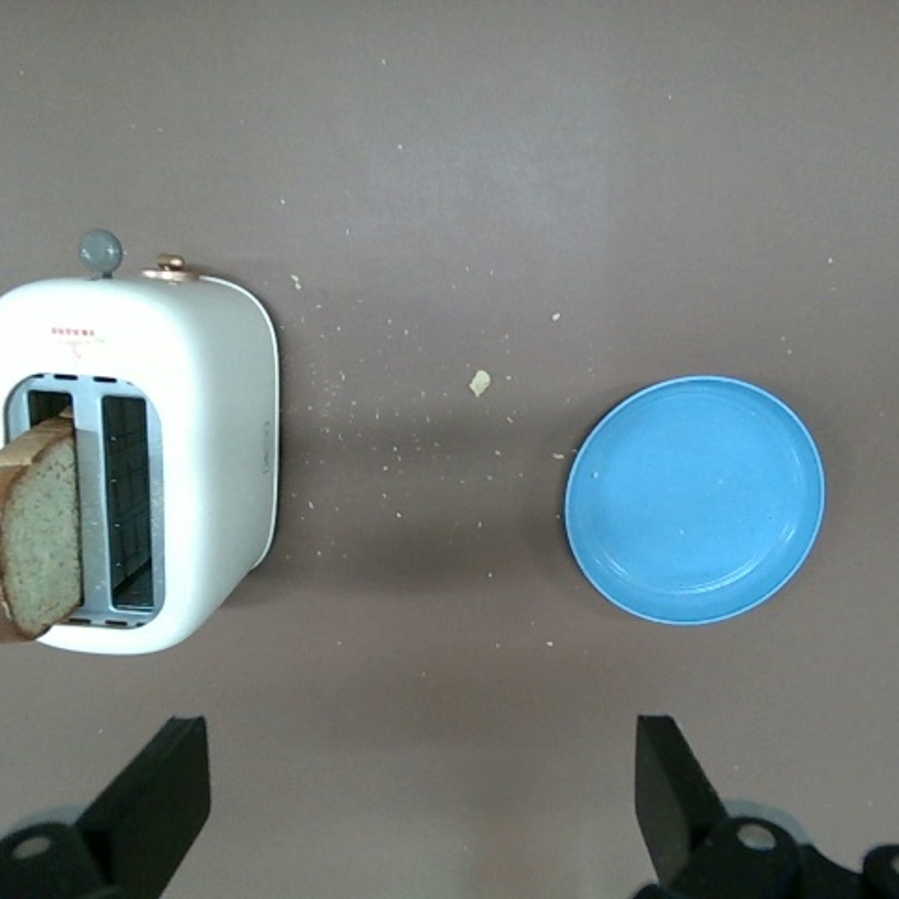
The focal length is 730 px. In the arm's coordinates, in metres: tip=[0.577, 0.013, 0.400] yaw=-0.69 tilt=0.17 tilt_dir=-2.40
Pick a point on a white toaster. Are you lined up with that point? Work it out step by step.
White toaster: pixel (162, 356)
Where the gripper would land: (470, 402)
Gap right in the picture ≈ -0.163 m
Gap up in the picture ≈ 0.056 m
Picture right, in the arm's axes = (cos(yaw), sin(yaw)) = (cos(-0.69), sin(-0.69)) = (0.771, -0.637)
Picture up, in the arm's axes = (-sin(yaw), cos(yaw)) = (0.637, 0.771)
Move = gap right × picture right + gap up × picture up = -0.163 × (0.771, -0.637) + 0.056 × (0.637, 0.771) = (-0.090, 0.147) m
Target = tip + move = (0.577, 0.013) + (-0.090, 0.147) = (0.487, 0.160) m
Distance to move = √((-0.090)² + 0.147²) = 0.172 m
Lined up (within 0.02 m)? 0.172 ≥ 0.02, so no
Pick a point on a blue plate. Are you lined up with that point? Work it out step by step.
Blue plate: pixel (695, 482)
Where the gripper would land: (470, 402)
Gap right in the picture ≈ 0.174 m
Gap up in the picture ≈ -0.065 m
Picture right, in the arm's axes = (cos(yaw), sin(yaw)) = (cos(-0.69), sin(-0.69)) = (0.771, -0.637)
Picture up, in the arm's axes = (-sin(yaw), cos(yaw)) = (0.637, 0.771)
Move = gap right × picture right + gap up × picture up = 0.174 × (0.771, -0.637) + (-0.065) × (0.637, 0.771) = (0.093, -0.161) m
Target = tip + move = (0.577, 0.013) + (0.093, -0.161) = (0.670, -0.148) m
Distance to move = √(0.093² + (-0.161)²) = 0.186 m
Lined up (within 0.02 m)? 0.186 ≥ 0.02, so no
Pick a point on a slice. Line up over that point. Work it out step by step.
Slice: pixel (17, 519)
Where the gripper would land: (470, 402)
Gap right in the picture ≈ -0.223 m
Gap up in the picture ≈ -0.018 m
Picture right, in the arm's axes = (cos(yaw), sin(yaw)) = (cos(-0.69), sin(-0.69)) = (0.771, -0.637)
Picture up, in the arm's axes = (-sin(yaw), cos(yaw)) = (0.637, 0.771)
Move = gap right × picture right + gap up × picture up = -0.223 × (0.771, -0.637) + (-0.018) × (0.637, 0.771) = (-0.183, 0.128) m
Target = tip + move = (0.577, 0.013) + (-0.183, 0.128) = (0.394, 0.141) m
Distance to move = √((-0.183)² + 0.128²) = 0.223 m
Already lined up (within 0.02 m)? 0.223 ≥ 0.02, so no
